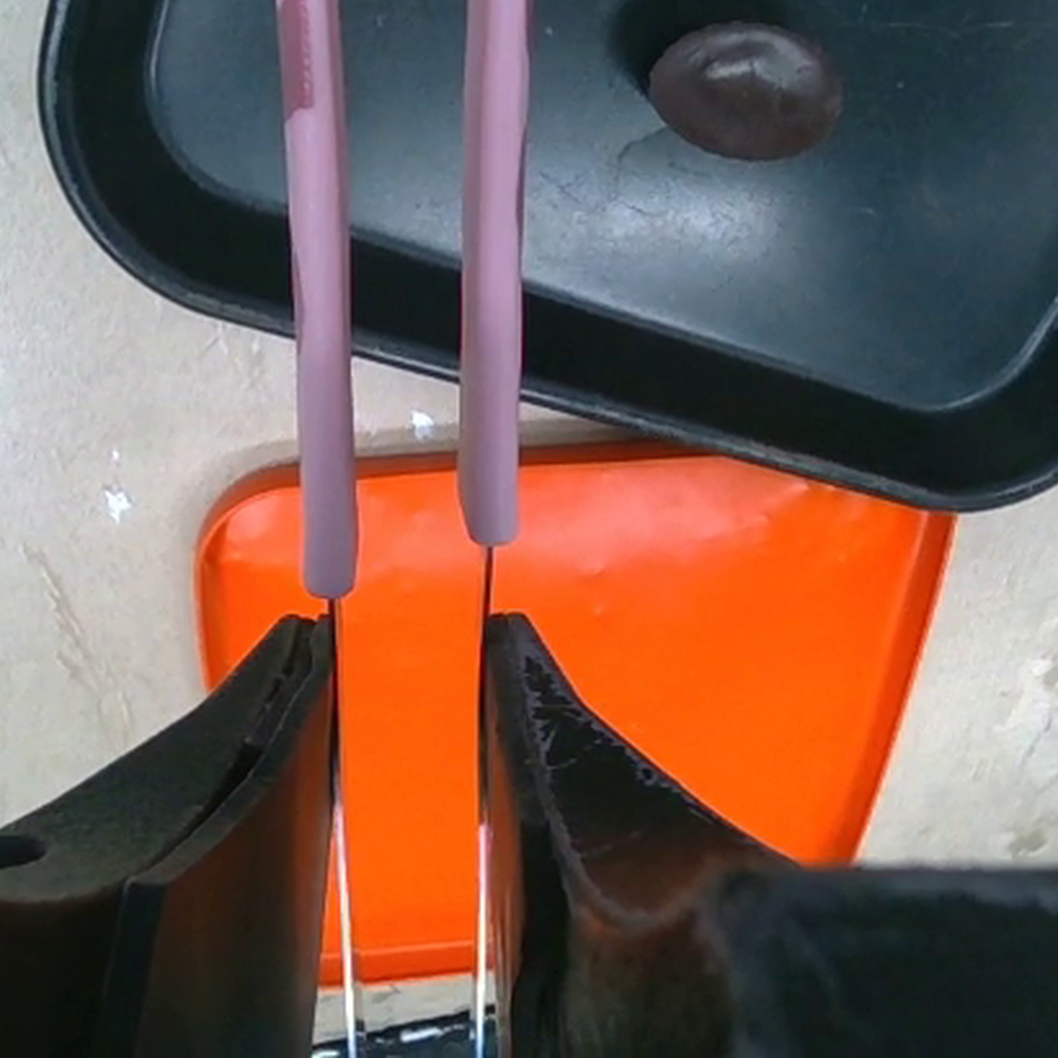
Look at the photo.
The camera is 9 inches above the table.
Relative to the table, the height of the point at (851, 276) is 0 inches.
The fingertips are 4 inches off the table.
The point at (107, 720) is 0 inches above the table.
